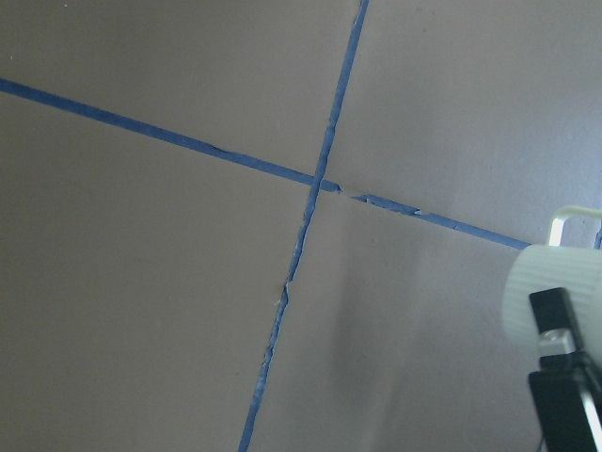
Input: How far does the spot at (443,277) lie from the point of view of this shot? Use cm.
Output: 49.9 cm
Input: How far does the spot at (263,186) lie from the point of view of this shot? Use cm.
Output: 42.7 cm
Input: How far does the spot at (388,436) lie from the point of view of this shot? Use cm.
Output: 49.6 cm
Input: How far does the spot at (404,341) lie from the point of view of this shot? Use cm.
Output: 49.1 cm
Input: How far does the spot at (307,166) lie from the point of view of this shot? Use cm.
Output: 43.8 cm
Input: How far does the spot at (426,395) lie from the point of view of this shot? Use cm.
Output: 50.7 cm
